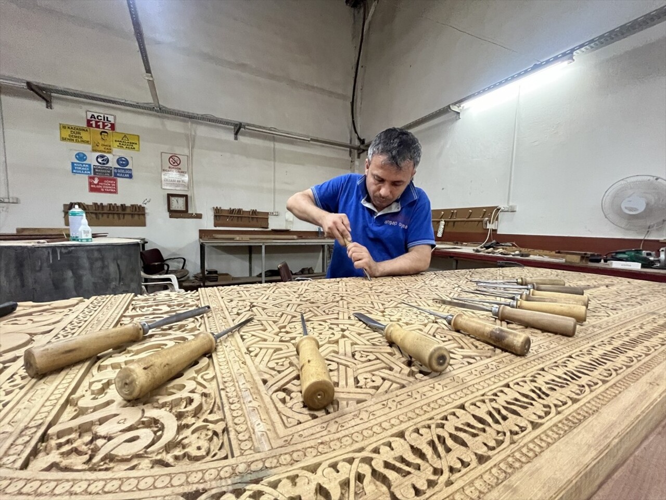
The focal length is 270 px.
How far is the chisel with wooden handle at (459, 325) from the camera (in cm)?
58.1
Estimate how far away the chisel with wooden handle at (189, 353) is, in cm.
39.7
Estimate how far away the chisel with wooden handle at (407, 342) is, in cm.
47.5
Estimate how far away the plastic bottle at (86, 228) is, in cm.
197.9
